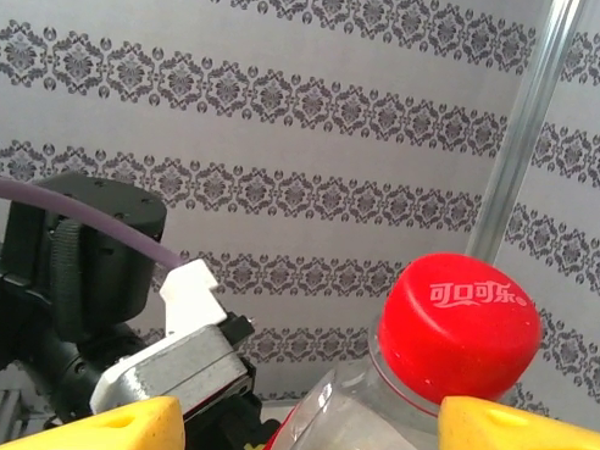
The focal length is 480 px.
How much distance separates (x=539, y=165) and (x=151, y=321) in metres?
0.66

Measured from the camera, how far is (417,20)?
67.3cm

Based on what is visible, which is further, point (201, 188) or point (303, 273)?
point (303, 273)

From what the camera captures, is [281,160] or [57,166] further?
[281,160]

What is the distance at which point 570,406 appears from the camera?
0.68 m

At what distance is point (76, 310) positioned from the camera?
23.2 centimetres

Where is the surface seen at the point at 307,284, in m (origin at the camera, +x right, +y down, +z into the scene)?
(0.013, 0.097, 0.781)

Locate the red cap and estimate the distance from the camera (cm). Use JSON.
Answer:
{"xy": [459, 325], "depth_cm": 8.7}

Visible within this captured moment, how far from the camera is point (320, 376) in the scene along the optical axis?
0.87m

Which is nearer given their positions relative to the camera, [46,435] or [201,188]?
[46,435]

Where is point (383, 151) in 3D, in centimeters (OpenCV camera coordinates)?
(12.7, -11.1, 73.2)

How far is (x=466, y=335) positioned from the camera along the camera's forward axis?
0.279ft

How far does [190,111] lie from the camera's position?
2.069 ft

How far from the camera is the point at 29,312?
0.866 ft

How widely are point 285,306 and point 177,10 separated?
0.46 meters

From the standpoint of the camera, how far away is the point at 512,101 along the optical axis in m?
0.77

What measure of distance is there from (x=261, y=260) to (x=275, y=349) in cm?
17.5
